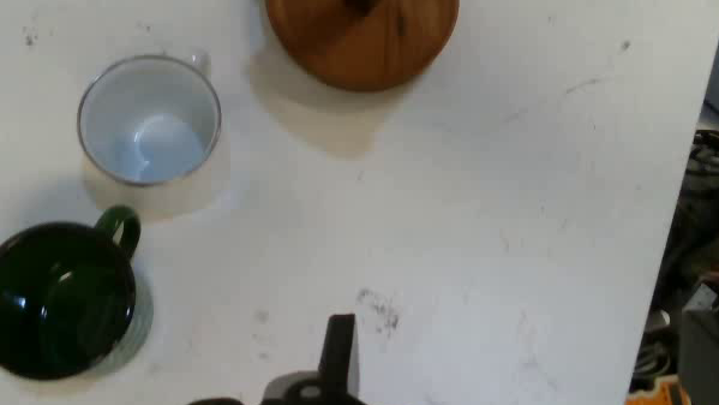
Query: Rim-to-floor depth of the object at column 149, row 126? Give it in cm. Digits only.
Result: 8
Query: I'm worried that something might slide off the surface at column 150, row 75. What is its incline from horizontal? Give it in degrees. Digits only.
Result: 89
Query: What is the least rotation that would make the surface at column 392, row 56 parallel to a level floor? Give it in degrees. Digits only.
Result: 5
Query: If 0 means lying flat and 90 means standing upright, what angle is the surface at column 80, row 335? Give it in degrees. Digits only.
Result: 1
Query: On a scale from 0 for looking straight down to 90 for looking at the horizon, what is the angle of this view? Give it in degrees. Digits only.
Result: 16
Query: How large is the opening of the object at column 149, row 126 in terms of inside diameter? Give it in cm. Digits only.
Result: 8
